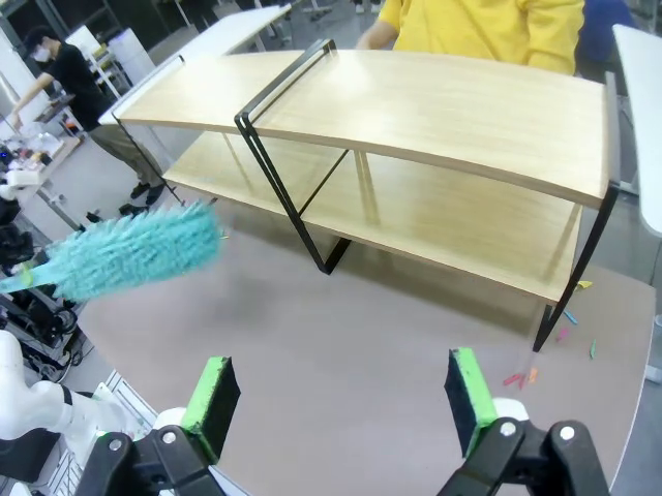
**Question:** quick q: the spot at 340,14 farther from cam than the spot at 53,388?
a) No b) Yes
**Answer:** b

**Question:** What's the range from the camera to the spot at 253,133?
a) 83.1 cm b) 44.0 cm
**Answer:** b

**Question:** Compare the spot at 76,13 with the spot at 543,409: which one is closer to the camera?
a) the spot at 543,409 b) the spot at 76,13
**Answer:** a

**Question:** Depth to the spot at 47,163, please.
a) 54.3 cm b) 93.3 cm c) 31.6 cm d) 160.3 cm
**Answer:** d

